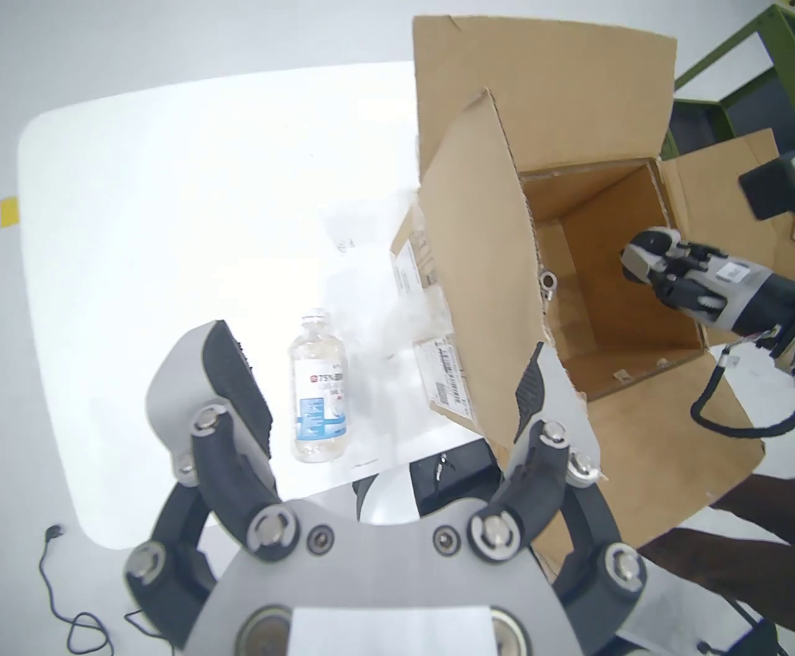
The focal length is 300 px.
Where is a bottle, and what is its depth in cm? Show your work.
Location: (318, 368)
Opposite edges: (291, 386), (344, 383)
Apparent size = sqrt((344 - 291)^2 + (386 - 383)^2) = 53 px
Real size: about 6.2 cm
Depth = focal length * real size / apparent size = 300 * 6.2 / 53 = 35.1 cm
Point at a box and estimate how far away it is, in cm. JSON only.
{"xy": [545, 122], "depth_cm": 26.9}
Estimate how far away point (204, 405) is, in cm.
8.5
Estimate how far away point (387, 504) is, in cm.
68.0
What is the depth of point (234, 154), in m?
0.397
